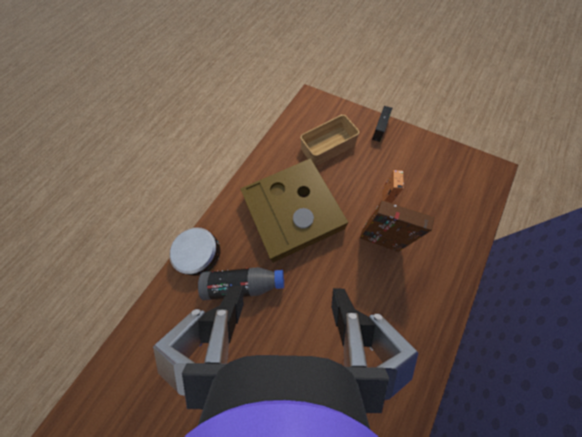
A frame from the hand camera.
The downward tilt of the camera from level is 68 degrees.
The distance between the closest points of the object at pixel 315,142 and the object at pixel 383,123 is 4 centimetres.
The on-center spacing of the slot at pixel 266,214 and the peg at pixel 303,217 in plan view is 7 centimetres.
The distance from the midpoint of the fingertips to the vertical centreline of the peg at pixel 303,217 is 15 centimetres.
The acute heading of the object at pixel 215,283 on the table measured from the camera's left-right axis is 5 degrees.
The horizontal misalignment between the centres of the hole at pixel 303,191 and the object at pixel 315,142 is 14 centimetres.
